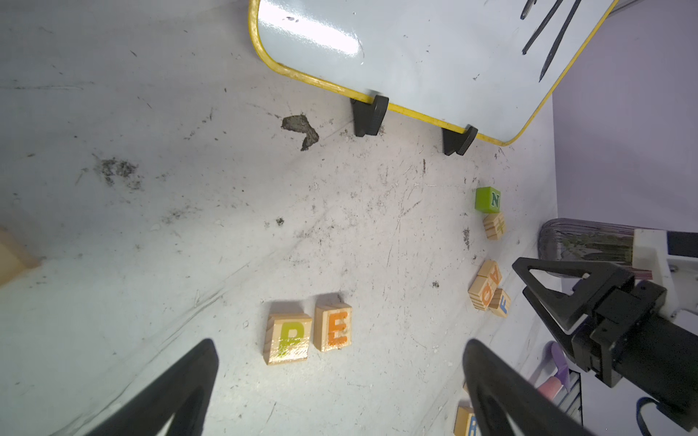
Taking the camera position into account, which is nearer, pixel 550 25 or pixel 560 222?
pixel 550 25

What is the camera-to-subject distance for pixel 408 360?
10.40 inches

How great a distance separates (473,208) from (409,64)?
0.215m

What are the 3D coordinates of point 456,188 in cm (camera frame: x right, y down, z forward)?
(14.8, -3.3, 32.2)

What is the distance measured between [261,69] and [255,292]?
0.514ft

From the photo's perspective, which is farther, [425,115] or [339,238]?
[425,115]

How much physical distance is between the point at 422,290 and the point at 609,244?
36.4 cm

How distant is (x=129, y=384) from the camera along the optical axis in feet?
0.462

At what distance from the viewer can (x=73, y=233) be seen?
130 millimetres

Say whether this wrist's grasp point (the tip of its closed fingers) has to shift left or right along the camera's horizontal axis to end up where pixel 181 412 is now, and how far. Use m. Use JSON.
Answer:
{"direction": "left", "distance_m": 0.052}

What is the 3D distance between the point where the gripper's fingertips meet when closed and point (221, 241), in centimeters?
11.7

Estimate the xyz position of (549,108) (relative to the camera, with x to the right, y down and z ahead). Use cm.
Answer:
(43.2, -20.9, 51.2)

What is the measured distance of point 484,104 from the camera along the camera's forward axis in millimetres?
270

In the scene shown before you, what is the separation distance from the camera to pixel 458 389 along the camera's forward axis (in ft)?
1.026

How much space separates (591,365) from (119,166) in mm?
406

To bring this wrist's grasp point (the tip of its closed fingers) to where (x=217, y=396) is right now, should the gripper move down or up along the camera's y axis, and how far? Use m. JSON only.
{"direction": "down", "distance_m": 0.064}

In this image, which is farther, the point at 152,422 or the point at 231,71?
the point at 231,71

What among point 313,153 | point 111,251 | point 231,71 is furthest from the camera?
point 313,153

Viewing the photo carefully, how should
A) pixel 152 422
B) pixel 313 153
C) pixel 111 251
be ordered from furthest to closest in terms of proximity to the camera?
pixel 313 153 → pixel 111 251 → pixel 152 422

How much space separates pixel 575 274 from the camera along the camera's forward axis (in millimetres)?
239

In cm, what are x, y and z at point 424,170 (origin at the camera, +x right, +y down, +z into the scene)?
(9.6, -4.8, 28.8)

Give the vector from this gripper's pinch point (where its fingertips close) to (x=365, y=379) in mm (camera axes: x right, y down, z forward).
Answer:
(21, 96, 137)

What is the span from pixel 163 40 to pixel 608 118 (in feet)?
2.448

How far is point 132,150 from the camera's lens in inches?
5.68

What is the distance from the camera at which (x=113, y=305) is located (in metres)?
0.138

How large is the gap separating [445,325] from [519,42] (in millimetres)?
296

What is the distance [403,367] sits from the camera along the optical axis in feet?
0.851
